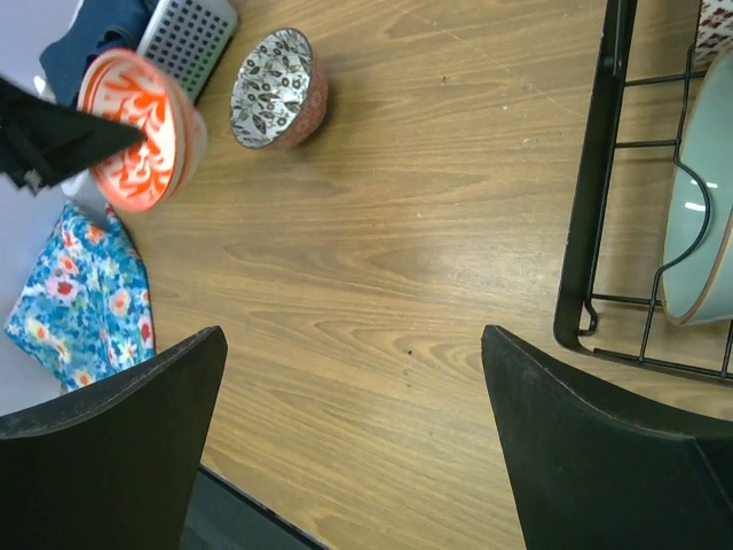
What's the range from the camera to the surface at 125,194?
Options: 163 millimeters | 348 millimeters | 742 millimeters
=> 348 millimeters
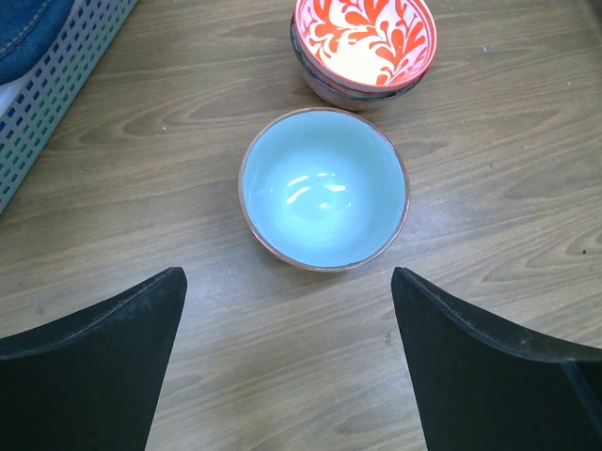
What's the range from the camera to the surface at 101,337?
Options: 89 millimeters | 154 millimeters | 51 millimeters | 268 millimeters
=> 89 millimeters
